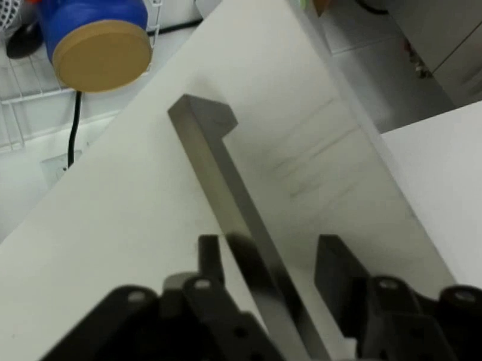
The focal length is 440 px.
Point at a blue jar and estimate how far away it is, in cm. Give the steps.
Pixel: (93, 28)
Opposite edges: (46, 46), (150, 46)
Span in the image = 150 - 46 = 104 px
True span ≈ 15.5 cm
Depth = focal length * true span / span in the image = 440 * 15.5 / 104 = 65.6 cm
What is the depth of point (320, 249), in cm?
16.2
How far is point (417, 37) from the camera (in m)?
1.007
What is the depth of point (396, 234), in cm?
15.9
